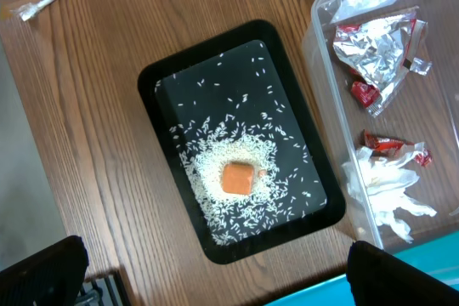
Question: Left/right offset of the black tray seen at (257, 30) with respect to the end effector, in inches? Round it. Return JSON. Positive means left.
Answer: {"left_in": -2}

Question: For alignment with the orange cube, would you move the gripper left or right? Return JSON.
Answer: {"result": "right"}

Question: by how far is the black tray above or below the gripper axis in the wrist cam image
Give it in inches. Round it. Return JSON. Count down as positive.
Answer: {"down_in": -2}

Question: Let me know the depth of the black tray. Give it in inches. Round it. Return JSON.
Answer: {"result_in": 14}

Question: how far do the fingers have to go forward to get to the orange cube
Give it in inches. Round it. Return JSON.
Answer: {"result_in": 9}

